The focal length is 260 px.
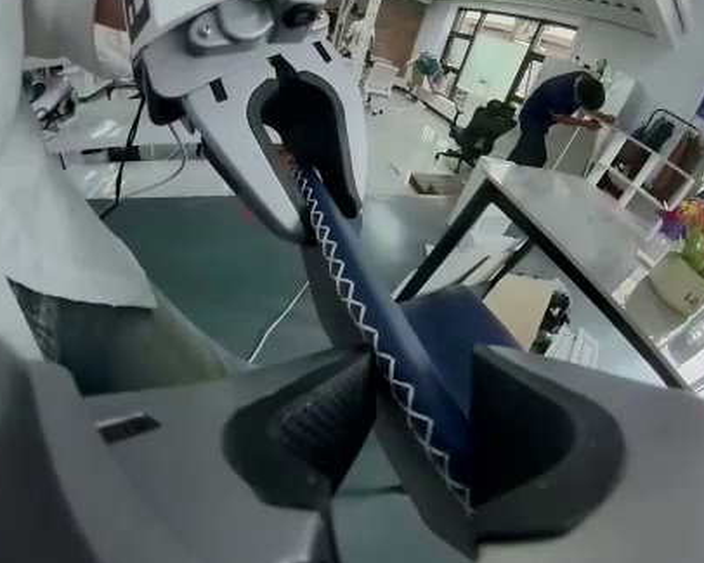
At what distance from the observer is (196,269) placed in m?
1.100

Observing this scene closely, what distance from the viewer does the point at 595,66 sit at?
60.49 inches

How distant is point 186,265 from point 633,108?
4.424 m

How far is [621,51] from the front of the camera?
1.295 meters

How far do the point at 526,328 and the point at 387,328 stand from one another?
1.149m

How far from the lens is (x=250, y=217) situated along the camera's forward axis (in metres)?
1.339

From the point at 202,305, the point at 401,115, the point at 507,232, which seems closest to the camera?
the point at 202,305

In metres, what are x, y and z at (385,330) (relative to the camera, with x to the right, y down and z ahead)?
(0.014, 0.021, 0.115)

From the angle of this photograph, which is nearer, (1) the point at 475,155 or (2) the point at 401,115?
(1) the point at 475,155

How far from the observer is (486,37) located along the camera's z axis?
10.769ft

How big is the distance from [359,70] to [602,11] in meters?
4.014

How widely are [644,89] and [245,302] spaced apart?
14.257ft

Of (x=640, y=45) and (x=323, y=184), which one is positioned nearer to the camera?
(x=323, y=184)

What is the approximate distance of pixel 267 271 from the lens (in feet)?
3.810

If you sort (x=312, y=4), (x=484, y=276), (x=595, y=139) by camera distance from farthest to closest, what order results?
(x=595, y=139)
(x=484, y=276)
(x=312, y=4)

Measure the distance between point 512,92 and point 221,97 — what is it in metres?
5.374

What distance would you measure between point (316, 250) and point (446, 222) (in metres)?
1.648

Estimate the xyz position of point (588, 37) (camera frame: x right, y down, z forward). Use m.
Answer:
(3.110, -3.235, 1.591)

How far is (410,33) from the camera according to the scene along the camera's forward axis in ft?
14.370

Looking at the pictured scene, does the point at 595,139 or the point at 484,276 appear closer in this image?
the point at 484,276

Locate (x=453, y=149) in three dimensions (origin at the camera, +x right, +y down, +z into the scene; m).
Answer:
(1.463, -1.937, 3.338)

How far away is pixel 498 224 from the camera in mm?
1389

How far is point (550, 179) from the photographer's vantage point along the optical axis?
0.554 m
